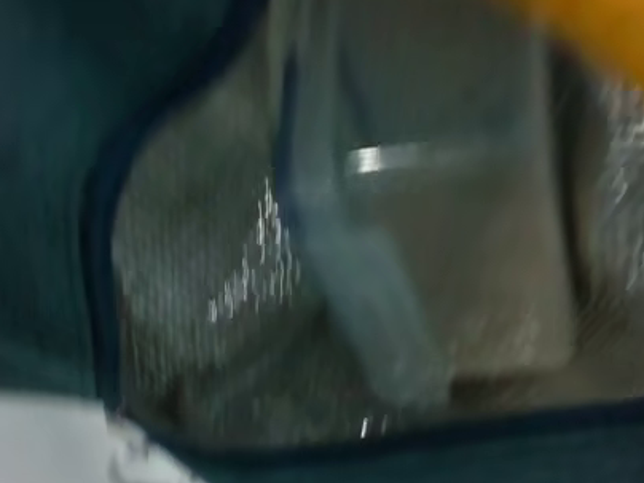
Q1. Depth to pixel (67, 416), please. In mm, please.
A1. 405

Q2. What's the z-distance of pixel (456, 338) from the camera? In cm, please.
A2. 32.1

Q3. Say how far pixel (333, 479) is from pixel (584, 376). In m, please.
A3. 0.123

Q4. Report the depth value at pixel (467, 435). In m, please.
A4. 0.205

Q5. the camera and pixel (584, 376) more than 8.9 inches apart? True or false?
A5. true

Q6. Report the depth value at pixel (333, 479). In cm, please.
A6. 21.6

